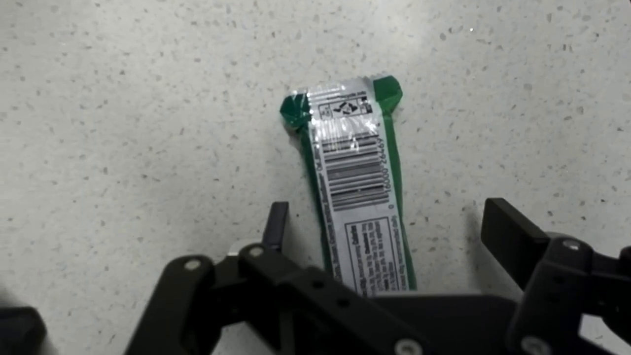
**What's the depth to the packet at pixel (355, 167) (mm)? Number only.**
155

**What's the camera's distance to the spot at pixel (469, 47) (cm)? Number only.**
16.7

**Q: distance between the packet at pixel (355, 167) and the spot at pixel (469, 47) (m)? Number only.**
0.078

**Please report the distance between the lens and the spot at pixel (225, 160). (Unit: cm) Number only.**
17.9

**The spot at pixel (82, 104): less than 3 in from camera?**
nope

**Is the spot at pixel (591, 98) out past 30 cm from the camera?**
nope

